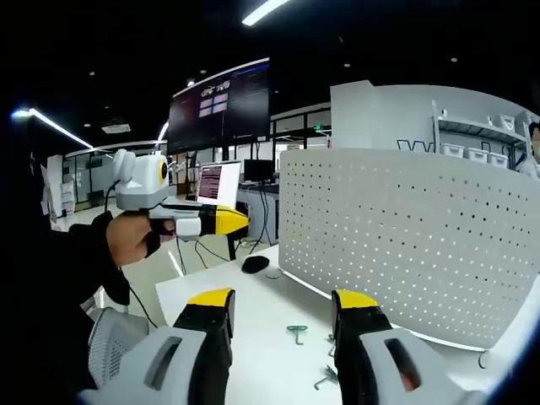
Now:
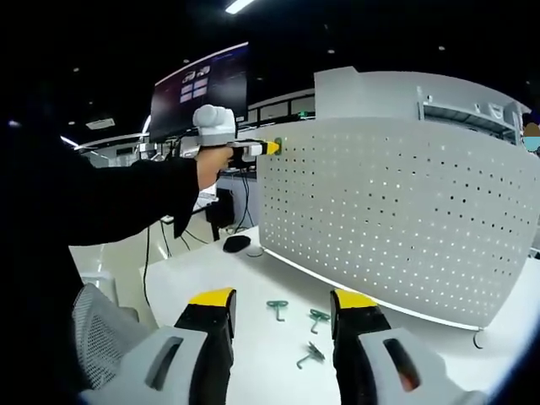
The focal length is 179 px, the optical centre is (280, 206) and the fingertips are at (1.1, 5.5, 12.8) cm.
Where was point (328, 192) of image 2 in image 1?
[341, 220]
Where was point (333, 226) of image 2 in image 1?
[345, 252]
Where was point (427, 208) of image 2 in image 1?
[434, 239]
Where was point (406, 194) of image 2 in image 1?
[415, 224]
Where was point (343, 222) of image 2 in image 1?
[355, 248]
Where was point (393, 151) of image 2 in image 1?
[402, 181]
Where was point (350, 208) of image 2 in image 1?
[362, 236]
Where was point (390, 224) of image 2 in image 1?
[399, 251]
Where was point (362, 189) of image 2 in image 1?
[374, 218]
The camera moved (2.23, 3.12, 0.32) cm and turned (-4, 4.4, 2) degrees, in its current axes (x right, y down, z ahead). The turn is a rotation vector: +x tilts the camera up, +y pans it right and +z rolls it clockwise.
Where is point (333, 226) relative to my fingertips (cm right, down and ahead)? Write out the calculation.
Same point in image 1: (345, 252)
Lens distortion: too large to triangulate
Depth by eye ≈ 36.6 cm
Right of the camera ≈ 11.2 cm
Down from the camera ≈ 4.1 cm
Offset = (right, down, depth) − fingertips = (11.2, 4.1, 36.6) − (1.1, 5.5, 12.8) = (10.1, -1.4, 23.8) cm
Between the fingers? no
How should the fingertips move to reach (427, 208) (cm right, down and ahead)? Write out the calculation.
Same point in image 1: (434, 239)
Lens distortion: too large to triangulate
Depth by eye ≈ 22.3 cm
Right of the camera ≈ 24.3 cm
Down from the camera ≈ 0.3 cm
Offset = (right, down, depth) − fingertips = (24.3, 0.3, 22.3) − (1.1, 5.5, 12.8) = (23.2, -5.2, 9.5) cm
Between the fingers? no
